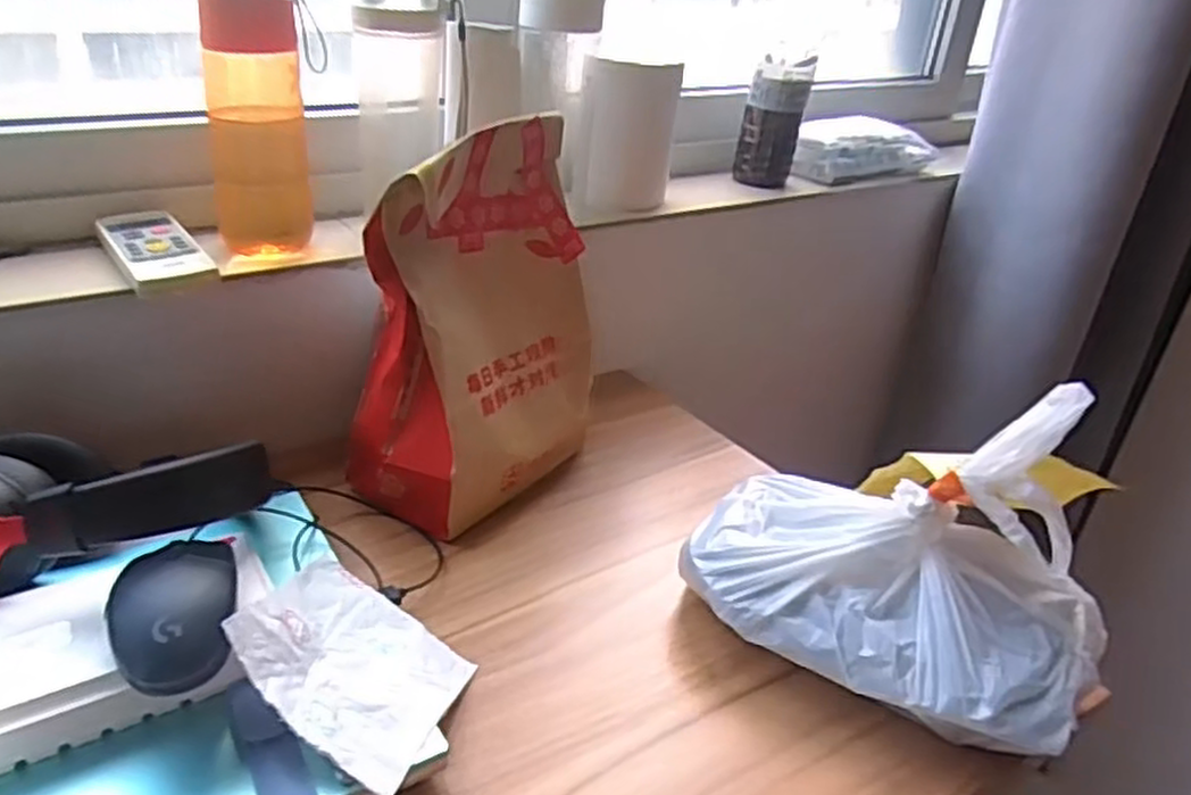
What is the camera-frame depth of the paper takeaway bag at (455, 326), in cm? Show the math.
Edges: (484, 127), (455, 537)
Real size parallel to the image plane ≈ 30.9 cm
Apparent size = sqrt((484 - 455)^2 + (537 - 127)^2) = 411 px
Focal length ≈ 830 px
Distance from the camera = focal length * real size / apparent size = 830 * 30.9 / 411 = 62.4 cm
